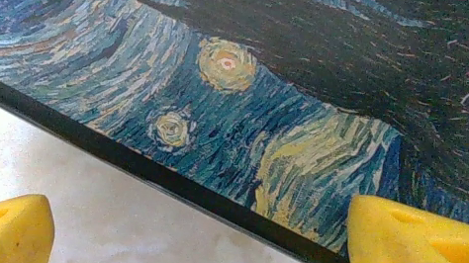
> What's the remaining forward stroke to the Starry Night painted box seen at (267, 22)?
about 28 millimeters
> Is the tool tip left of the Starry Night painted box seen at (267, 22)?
yes
